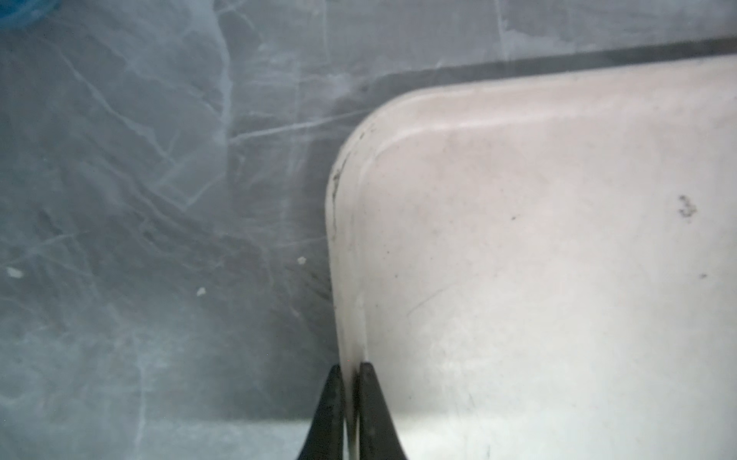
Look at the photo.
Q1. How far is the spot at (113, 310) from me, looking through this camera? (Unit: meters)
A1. 0.095 meters

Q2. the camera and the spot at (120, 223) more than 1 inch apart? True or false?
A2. True

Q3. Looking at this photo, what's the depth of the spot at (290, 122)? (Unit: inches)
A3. 3.5 inches

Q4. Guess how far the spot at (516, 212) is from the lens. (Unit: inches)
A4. 3.5 inches

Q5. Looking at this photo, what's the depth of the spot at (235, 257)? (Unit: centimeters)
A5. 9.2 centimeters

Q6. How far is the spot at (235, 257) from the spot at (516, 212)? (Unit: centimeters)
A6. 10.0 centimeters

